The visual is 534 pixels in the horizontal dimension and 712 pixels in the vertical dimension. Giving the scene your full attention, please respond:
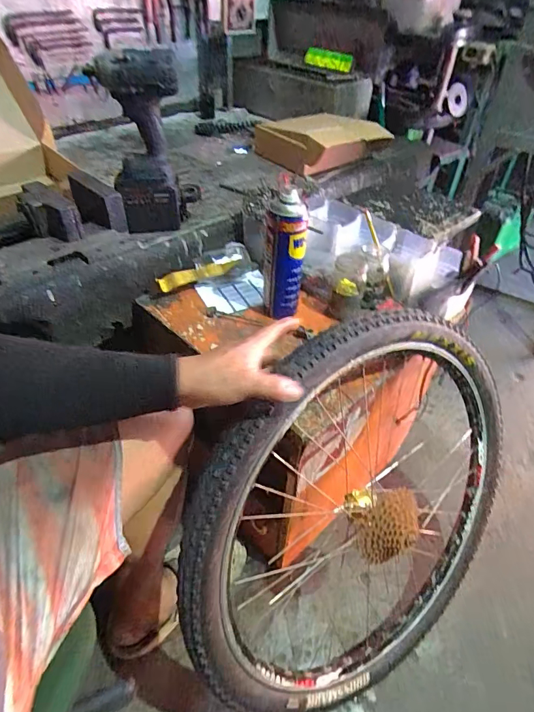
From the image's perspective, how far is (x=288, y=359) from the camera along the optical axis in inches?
20.75

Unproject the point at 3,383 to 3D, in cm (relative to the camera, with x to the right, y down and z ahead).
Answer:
(-27.6, 2.9, 44.5)

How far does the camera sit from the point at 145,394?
0.47 meters

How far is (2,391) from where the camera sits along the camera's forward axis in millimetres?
449

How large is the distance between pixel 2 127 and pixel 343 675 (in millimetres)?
1326

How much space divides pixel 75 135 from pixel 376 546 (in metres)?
1.27

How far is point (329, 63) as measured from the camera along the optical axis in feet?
4.72

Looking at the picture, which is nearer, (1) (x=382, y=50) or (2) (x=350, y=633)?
(2) (x=350, y=633)

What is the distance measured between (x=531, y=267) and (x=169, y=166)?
146.3 cm

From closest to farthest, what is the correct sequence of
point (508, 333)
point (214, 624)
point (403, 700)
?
1. point (214, 624)
2. point (403, 700)
3. point (508, 333)

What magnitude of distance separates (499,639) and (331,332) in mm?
740

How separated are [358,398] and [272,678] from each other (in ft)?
1.38

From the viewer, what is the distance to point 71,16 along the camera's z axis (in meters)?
1.05

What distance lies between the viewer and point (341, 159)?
1.12 meters

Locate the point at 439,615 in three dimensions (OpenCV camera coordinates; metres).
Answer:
(0.330, 0.498, 0.816)

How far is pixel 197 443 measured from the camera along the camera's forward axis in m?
0.93

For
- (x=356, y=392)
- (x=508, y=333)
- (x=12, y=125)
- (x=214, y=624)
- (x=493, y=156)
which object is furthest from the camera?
(x=508, y=333)

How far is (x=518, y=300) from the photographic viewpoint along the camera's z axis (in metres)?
1.70

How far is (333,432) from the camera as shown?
655mm

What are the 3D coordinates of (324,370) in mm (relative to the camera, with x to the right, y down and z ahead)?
(72, 18, 528)

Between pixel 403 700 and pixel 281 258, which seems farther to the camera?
pixel 403 700

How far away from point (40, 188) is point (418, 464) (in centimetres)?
102.7

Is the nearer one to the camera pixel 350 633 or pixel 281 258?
pixel 281 258
